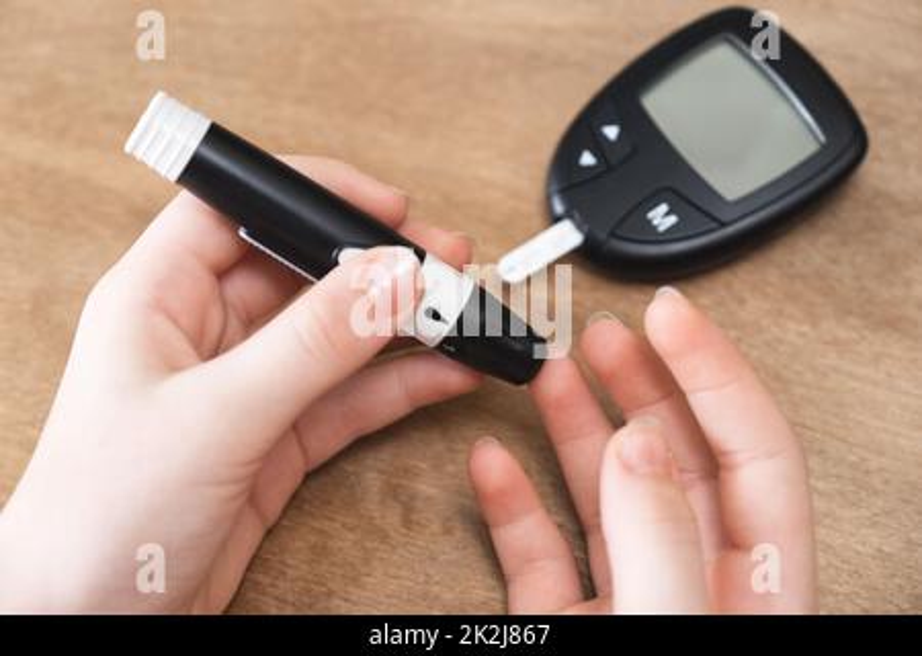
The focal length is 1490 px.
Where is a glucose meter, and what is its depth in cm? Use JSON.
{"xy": [695, 152], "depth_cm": 37.3}
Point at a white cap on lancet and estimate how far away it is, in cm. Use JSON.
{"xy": [166, 136], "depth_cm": 30.9}
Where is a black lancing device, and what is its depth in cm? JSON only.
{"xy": [326, 232], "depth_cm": 31.7}
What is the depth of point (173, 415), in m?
0.300
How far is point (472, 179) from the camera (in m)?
0.377
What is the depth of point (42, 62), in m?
0.394
